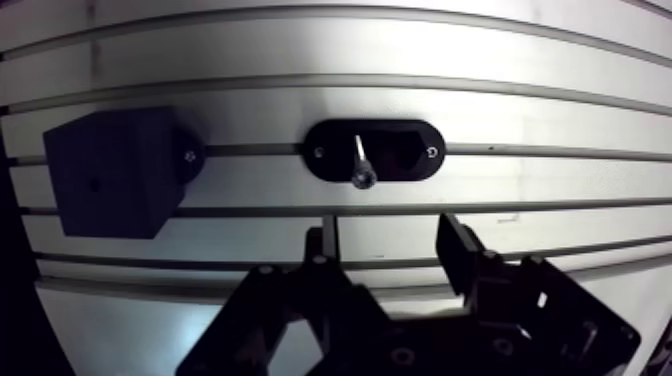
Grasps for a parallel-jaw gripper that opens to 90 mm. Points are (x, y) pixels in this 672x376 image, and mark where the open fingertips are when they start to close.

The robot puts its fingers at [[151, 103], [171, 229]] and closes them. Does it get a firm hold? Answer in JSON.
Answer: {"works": true}

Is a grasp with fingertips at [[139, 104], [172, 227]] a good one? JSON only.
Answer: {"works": true}

